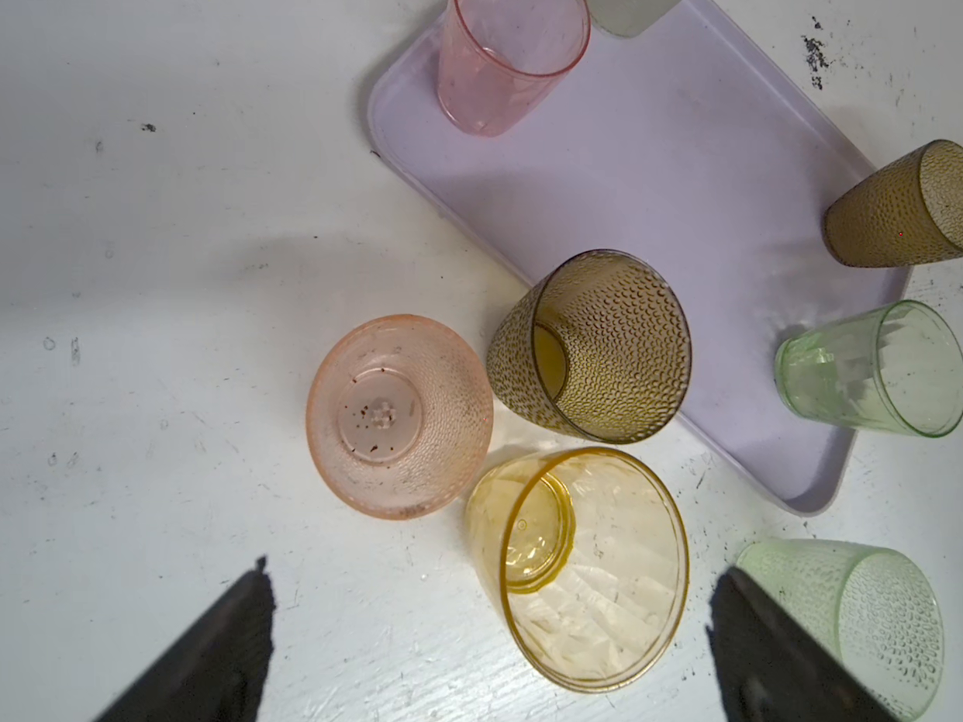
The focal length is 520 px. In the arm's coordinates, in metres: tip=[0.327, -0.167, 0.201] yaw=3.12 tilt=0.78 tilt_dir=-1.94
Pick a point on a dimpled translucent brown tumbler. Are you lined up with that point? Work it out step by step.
Dimpled translucent brown tumbler: pixel (919, 215)
Where the gripper would land if it went straight down: (390, 517)
Gap right in the image ≈ 0.323 m
Gap up in the image ≈ 0.152 m
Image right, in the arm's axes = (cos(yaw), sin(yaw)) = (cos(3.12), sin(3.12)) = (-1.000, 0.022)
Image up, in the arm's axes = (-sin(yaw), cos(yaw)) = (-0.022, -1.000)
Move = gap right × image right + gap up × image up = 0.323 × (-1.000, 0.022) + 0.152 × (-0.022, -1.000) = (-0.326, -0.145) m
Goal = tip + move = (0.327, -0.167) + (-0.326, -0.145) = (0.001, -0.312) m
Distance to move = √((-0.326)² + (-0.145)²) = 0.357 m
Lined up (within 0.02 m)? 0.357 ≥ 0.02, so no
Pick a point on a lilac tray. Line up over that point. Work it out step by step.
Lilac tray: pixel (676, 160)
Where the gripper would land if it went straight down: (390, 517)
Gap right in the image ≈ 0.205 m
Gap up in the image ≈ 0.206 m
Image right, in the arm's axes = (cos(yaw), sin(yaw)) = (cos(3.12), sin(3.12)) = (-1.000, 0.022)
Image up, in the arm's axes = (-sin(yaw), cos(yaw)) = (-0.022, -1.000)
Move = gap right × image right + gap up × image up = 0.205 × (-1.000, 0.022) + 0.206 × (-0.022, -1.000) = (-0.210, -0.201) m
Goal = tip + move = (0.327, -0.167) + (-0.210, -0.201) = (0.117, -0.368) m
Distance to move = √((-0.210)² + (-0.201)²) = 0.291 m
Lined up before moving (within 0.02 m)? 0.291 ≥ 0.02, so no
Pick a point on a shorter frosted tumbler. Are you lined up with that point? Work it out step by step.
Shorter frosted tumbler: pixel (857, 592)
Where the gripper would land if it went straight down: (390, 517)
Gap right in the image ≈ 0.234 m
Gap up in the image ≈ -0.044 m
Image right, in the arm's axes = (cos(yaw), sin(yaw)) = (cos(3.12), sin(3.12)) = (-1.000, 0.022)
Image up, in the arm's axes = (-sin(yaw), cos(yaw)) = (-0.022, -1.000)
Move = gap right × image right + gap up × image up = 0.234 × (-1.000, 0.022) + (-0.044) × (-0.022, -1.000) = (-0.233, 0.049) m
Goal = tip + move = (0.327, -0.167) + (-0.233, 0.049) = (0.094, -0.118) m
Distance to move = √((-0.233)² + 0.049²) = 0.238 m
Lined up (within 0.02 m)? 0.238 ≥ 0.02, so no
